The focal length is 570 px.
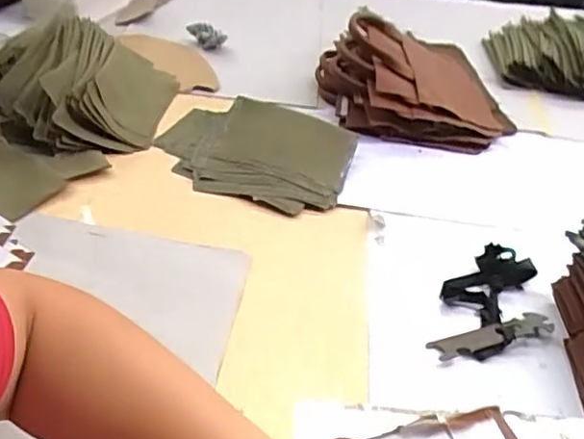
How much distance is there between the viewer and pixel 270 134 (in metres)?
0.810

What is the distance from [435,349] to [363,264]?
0.454 ft

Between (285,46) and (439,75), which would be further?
(285,46)

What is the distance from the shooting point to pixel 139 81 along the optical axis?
99.5 cm

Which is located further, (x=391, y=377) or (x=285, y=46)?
(x=285, y=46)

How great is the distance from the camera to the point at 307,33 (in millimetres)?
1155

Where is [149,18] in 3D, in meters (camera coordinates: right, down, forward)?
(-0.288, -0.405, 1.146)

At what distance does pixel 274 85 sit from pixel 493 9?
53.6 cm

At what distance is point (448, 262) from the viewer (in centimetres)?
67.2

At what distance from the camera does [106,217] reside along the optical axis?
0.729 meters

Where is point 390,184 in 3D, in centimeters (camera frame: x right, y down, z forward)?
(14.8, -5.3, 87.1)

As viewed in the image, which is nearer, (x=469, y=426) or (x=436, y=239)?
(x=469, y=426)

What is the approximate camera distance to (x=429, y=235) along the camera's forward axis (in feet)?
2.325

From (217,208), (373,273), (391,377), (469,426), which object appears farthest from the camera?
(217,208)

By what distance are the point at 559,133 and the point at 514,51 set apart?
0.207 metres

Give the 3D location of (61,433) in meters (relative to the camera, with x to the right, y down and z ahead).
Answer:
(-0.125, 0.116, 0.302)

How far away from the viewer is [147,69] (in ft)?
3.264

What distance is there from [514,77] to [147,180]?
0.663 meters

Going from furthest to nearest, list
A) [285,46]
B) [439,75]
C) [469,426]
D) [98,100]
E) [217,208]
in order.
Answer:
1. [285,46]
2. [439,75]
3. [98,100]
4. [217,208]
5. [469,426]

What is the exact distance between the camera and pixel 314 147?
802 mm

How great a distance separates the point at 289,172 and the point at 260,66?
17.61 inches

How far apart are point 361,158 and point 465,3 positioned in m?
0.674

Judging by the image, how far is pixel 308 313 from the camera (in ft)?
2.027
